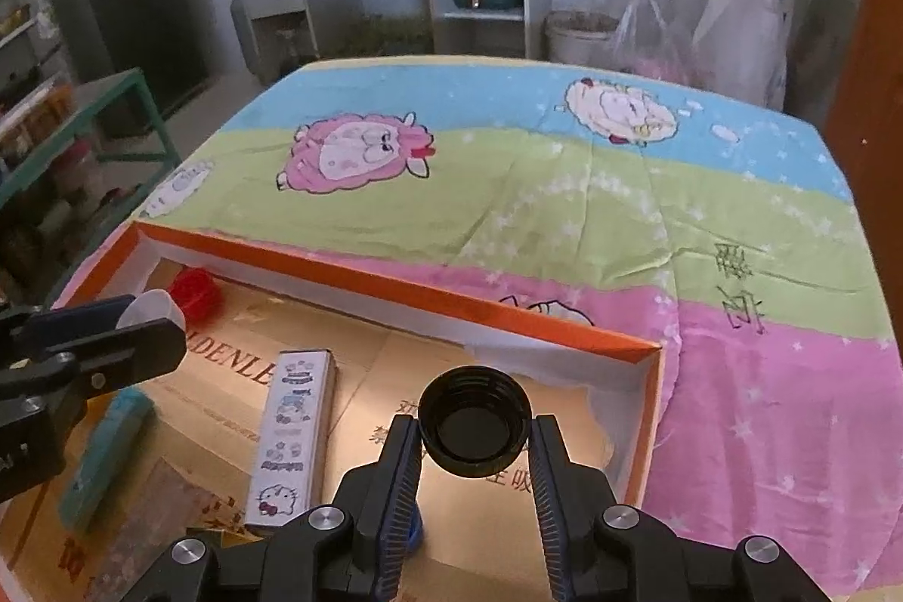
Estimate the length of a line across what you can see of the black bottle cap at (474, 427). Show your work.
Physical size ≈ 3.1 cm
Endpoints: (474, 365), (474, 478)
Size in the image = 478 − 365 = 113 px
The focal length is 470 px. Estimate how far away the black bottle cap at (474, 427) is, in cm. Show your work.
Distance from the camera = focal length × physical size / size in the image = 470 × 3.1 / 113 = 12.9 cm
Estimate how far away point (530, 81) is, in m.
0.36
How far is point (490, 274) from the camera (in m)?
0.23
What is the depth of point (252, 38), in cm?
164.5
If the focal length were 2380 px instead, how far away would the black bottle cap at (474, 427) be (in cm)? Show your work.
Distance from the camera = focal length × physical size / size in the image = 2380 × 3.1 / 113 = 65.3 cm
